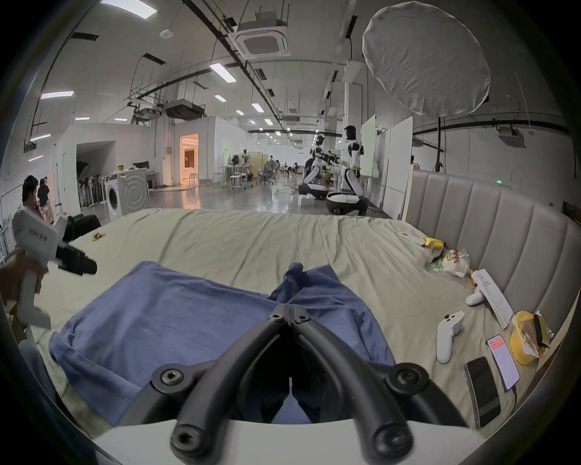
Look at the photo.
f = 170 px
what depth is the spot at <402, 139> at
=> Depth: 213.3cm.
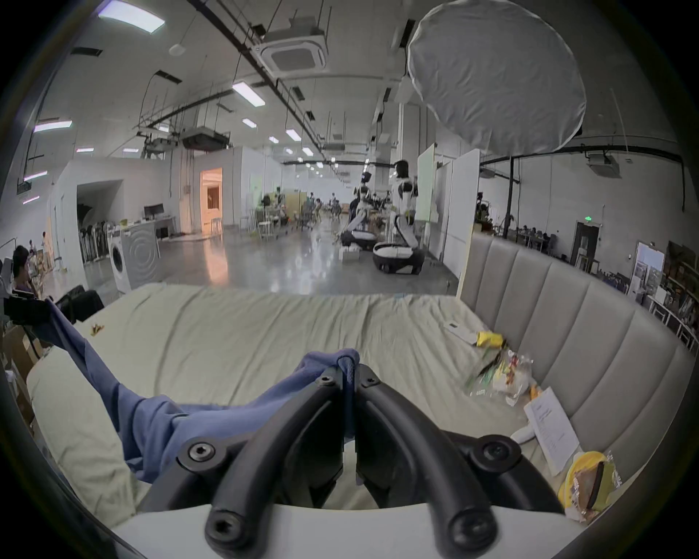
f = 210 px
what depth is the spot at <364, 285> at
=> Depth: 238.3cm.
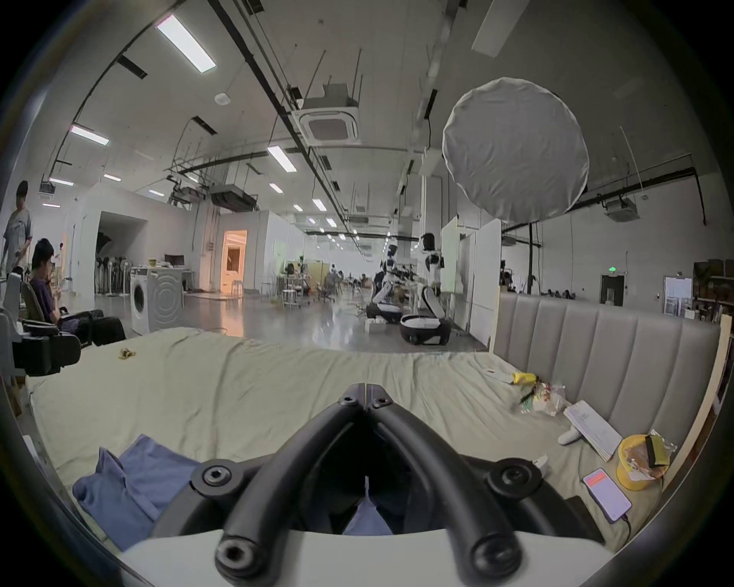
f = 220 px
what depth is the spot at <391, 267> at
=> Depth: 399.7cm.
